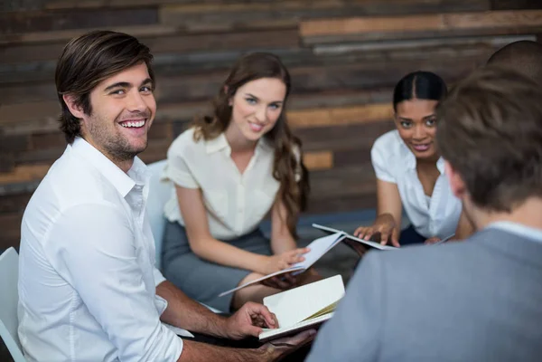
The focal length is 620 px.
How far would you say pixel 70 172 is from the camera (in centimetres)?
153

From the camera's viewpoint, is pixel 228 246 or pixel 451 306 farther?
pixel 228 246

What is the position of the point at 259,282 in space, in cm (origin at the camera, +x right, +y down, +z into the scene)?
(-4, 38, 231)

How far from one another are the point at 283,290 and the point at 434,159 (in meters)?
0.79

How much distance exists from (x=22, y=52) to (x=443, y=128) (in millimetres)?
3270

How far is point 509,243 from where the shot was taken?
92cm

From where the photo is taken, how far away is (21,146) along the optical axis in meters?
3.80

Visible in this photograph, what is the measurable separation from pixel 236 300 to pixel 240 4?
2155mm

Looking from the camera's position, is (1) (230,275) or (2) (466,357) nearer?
(2) (466,357)

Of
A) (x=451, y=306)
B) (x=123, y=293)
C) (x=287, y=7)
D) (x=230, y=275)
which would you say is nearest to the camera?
(x=451, y=306)

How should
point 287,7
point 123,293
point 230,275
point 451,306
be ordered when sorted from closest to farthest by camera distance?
point 451,306, point 123,293, point 230,275, point 287,7

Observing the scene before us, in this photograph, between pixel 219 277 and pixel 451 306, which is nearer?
pixel 451 306

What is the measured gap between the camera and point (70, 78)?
5.43 ft

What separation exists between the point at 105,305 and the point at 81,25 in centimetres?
265

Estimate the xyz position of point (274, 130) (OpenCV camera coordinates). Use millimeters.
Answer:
(13, -211, 2613)

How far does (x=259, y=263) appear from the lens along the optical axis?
2398 mm

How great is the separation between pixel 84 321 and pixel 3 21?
2.69 metres

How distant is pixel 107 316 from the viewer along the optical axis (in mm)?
1459

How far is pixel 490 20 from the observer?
4.15 metres

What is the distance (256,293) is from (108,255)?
94 cm

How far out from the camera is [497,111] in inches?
38.0

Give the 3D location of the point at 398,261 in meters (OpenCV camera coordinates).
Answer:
(0.19, 0.12, 0.93)

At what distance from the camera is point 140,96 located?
1750mm
